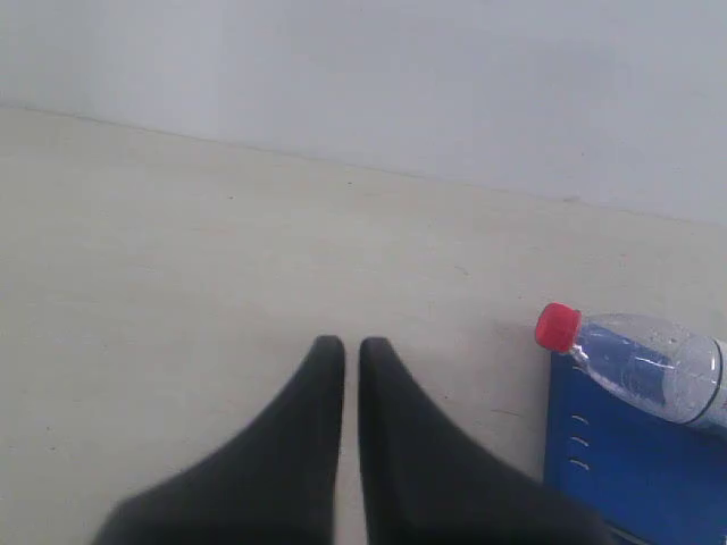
Question: Work out how far the binder at (624, 464) is from the camera's viewpoint.
(a) 92mm (b) 713mm (c) 181mm (d) 360mm
Answer: d

Question: Say which is nearer to the lens: the spot at pixel (209, 25) or the spot at pixel (34, 318).
(a) the spot at pixel (209, 25) (b) the spot at pixel (34, 318)
Answer: b

Question: how far away is the spot at pixel (716, 73) from the camera in this shot
(a) 326mm (b) 651mm
Answer: b

Question: For my depth test, please say which of the spot at pixel (506, 239) and the spot at pixel (627, 457) is the farther object.
(a) the spot at pixel (506, 239) (b) the spot at pixel (627, 457)
Answer: a

Question: i need the depth for the spot at pixel (236, 43)
(a) 1891mm (b) 621mm (c) 1084mm
Answer: b

Question: I want to know how far the spot at pixel (423, 233) is from the camera.
(a) 342mm (b) 591mm
Answer: b

